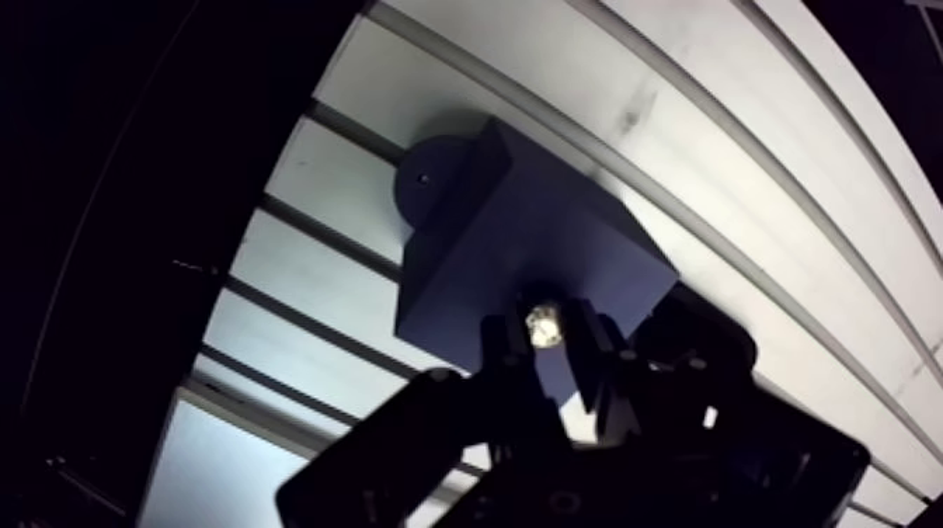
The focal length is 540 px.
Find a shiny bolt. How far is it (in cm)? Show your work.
Position in the image: (545, 322)
Edge pixels: (539, 305), (548, 347)
Size in the image = √((548 − 539)² + (347 − 305)²) = 43 px
Physical size ≈ 1.4 cm
Depth = focal length × physical size ÷ size in the image = 540 × 1.4 ÷ 43 = 17.6 cm
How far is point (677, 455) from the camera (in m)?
0.09
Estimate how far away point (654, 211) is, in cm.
24.5
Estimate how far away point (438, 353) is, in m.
0.19
